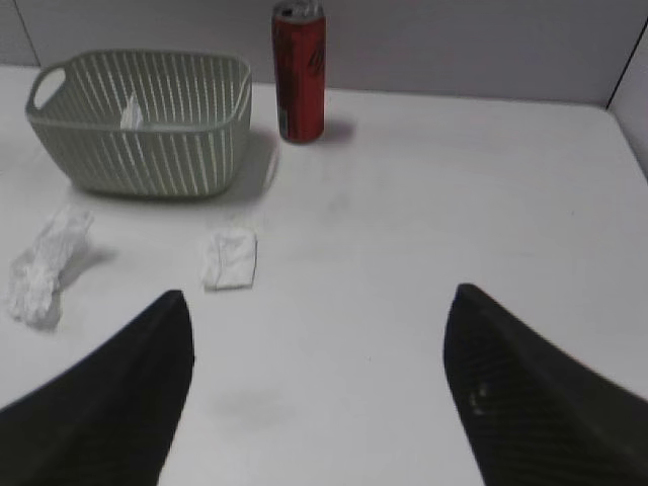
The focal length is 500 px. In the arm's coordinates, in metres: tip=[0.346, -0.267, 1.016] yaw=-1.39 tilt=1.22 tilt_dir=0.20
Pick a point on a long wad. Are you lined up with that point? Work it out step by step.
Long wad: pixel (43, 268)
Going straight down, the gripper lands: below the picture
Gap right in the picture ~ -0.246 m
Gap up in the picture ~ 0.218 m
Picture right, in the arm's axes = (cos(yaw), sin(yaw)) = (cos(-1.39), sin(-1.39)) = (0.180, -0.984)
Picture up, in the arm's axes = (-sin(yaw), cos(yaw)) = (0.984, 0.180)
Move = gap right * picture right + gap up * picture up = -0.246 * (0.180, -0.984) + 0.218 * (0.984, 0.180) = (0.170, 0.281) m
Target = tip + move = (0.346, -0.267) + (0.170, 0.281) = (0.516, 0.014) m
Length of the move = sqrt(0.170**2 + 0.281**2) = 0.328 m
Lined up (within 0.02 m)? 0.328 >= 0.02, so no
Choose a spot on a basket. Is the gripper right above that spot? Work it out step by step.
Basket: pixel (153, 153)
Going straight down, the gripper lands: below the picture
Gap right in the picture ~ -0.159 m
Gap up in the picture ~ 0.314 m
Picture right, in the arm's axes = (cos(yaw), sin(yaw)) = (cos(-1.39), sin(-1.39)) = (0.180, -0.984)
Picture up, in the arm's axes = (-sin(yaw), cos(yaw)) = (0.984, 0.180)
Move = gap right * picture right + gap up * picture up = -0.159 * (0.180, -0.984) + 0.314 * (0.984, 0.180) = (0.280, 0.213) m
Target = tip + move = (0.346, -0.267) + (0.280, 0.213) = (0.626, -0.054) m
Length of the move = sqrt(0.280**2 + 0.213**2) = 0.352 m
Lined up (within 0.02 m)? 0.352 >= 0.02, so no
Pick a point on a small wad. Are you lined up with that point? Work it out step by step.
Small wad: pixel (228, 259)
Going straight down, the gripper lands: below the picture
Gap right in the picture ~ -0.094 m
Gap up in the picture ~ 0.239 m
Picture right, in the arm's axes = (cos(yaw), sin(yaw)) = (cos(-1.39), sin(-1.39)) = (0.180, -0.984)
Picture up, in the arm's axes = (-sin(yaw), cos(yaw)) = (0.984, 0.180)
Move = gap right * picture right + gap up * picture up = -0.094 * (0.180, -0.984) + 0.239 * (0.984, 0.180) = (0.218, 0.136) m
Target = tip + move = (0.346, -0.267) + (0.218, 0.136) = (0.564, -0.131) m
Length of the move = sqrt(0.218**2 + 0.136**2) = 0.257 m
Lined up (within 0.02 m)? 0.257 >= 0.02, so no
